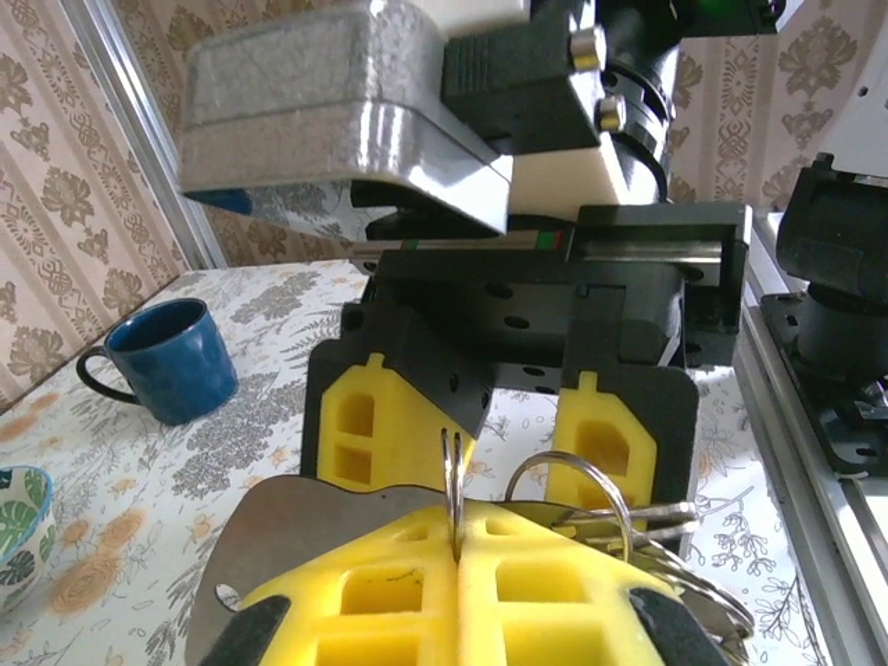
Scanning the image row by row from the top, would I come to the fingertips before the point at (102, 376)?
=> No
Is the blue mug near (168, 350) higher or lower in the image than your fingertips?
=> Higher
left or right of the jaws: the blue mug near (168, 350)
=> Left
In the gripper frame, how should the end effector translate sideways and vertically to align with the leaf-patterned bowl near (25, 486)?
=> 0.305 m to the left, 0.193 m down
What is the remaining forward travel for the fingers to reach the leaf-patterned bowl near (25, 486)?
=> Roughly 0.226 m
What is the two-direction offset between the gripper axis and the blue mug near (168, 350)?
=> 0.234 m to the left, 0.133 m down
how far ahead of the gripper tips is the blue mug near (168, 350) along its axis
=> Roughly 0.322 m
